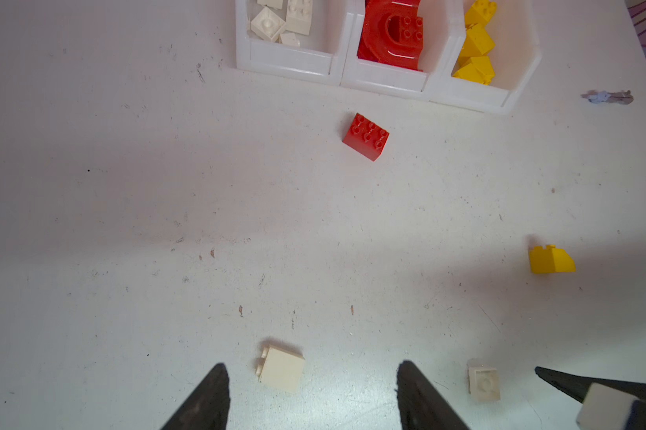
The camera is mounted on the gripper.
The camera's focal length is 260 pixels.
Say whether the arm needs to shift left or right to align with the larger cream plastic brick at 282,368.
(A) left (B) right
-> A
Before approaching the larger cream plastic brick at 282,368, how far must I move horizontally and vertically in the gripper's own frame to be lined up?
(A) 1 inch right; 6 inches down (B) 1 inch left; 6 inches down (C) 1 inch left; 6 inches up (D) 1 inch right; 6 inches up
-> B
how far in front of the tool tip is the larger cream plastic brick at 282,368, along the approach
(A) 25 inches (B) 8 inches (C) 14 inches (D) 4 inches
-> D
